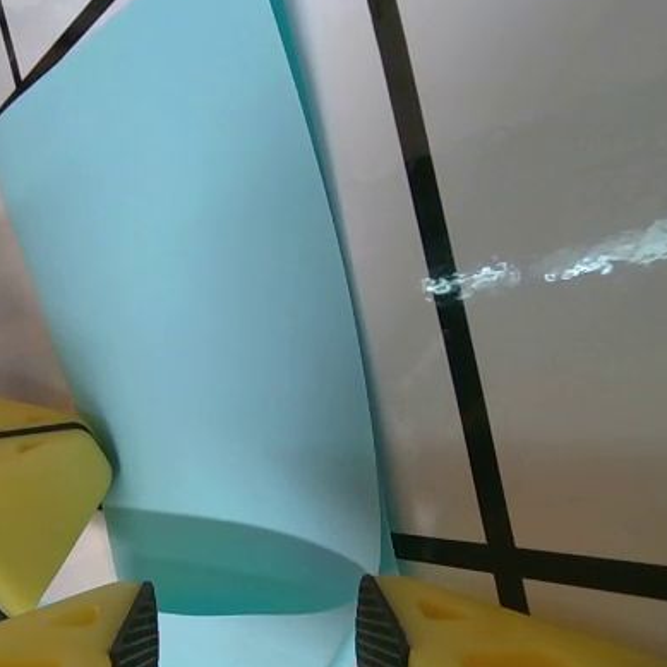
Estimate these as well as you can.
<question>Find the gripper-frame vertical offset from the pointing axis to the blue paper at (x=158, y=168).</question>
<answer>1.9in up</answer>
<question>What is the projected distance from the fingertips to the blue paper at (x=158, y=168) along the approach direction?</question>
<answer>about 2.3in</answer>
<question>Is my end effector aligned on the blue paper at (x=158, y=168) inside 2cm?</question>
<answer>no</answer>
